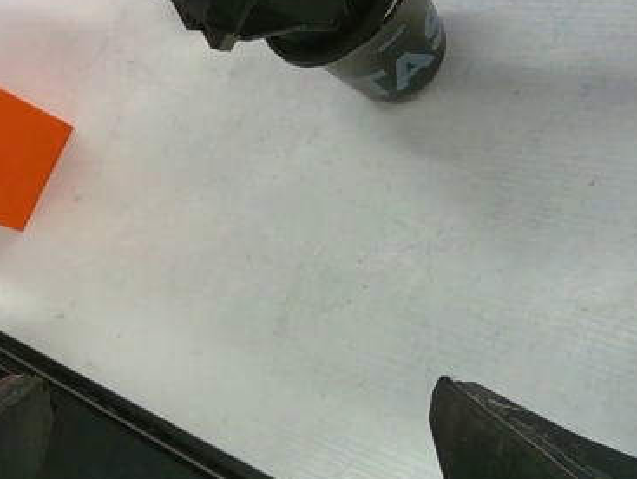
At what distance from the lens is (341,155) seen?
1.526 ft

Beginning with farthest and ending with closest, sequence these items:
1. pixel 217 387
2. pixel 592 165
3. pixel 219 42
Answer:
pixel 217 387
pixel 592 165
pixel 219 42

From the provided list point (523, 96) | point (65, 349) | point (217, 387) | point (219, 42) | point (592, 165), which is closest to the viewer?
point (219, 42)

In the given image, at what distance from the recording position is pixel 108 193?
0.57m

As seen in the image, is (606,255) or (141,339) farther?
(141,339)

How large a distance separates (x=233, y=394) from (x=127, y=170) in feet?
0.73

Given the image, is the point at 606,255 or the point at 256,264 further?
the point at 256,264

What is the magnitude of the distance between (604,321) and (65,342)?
0.41 meters

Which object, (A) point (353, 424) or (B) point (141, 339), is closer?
(A) point (353, 424)

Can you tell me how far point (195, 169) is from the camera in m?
0.53

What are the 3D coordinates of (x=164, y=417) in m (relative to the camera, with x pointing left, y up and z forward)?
(0.113, -0.130, 0.485)

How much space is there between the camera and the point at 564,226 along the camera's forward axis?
38.2cm

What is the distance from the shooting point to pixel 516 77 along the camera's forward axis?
1.370ft

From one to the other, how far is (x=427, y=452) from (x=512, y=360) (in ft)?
0.23

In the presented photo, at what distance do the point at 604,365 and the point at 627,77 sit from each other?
6.07 inches

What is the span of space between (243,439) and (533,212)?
9.05 inches

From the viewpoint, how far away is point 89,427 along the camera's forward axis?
1.703ft

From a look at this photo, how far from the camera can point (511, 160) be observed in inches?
15.99

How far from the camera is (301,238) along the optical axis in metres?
0.46

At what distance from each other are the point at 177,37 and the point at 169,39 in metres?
0.01

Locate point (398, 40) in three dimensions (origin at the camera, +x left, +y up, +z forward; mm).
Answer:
(-42, 108, 383)

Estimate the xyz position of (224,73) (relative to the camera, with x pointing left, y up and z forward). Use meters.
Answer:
(0.075, 0.130, 0.538)

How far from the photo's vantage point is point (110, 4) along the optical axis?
2.086 feet
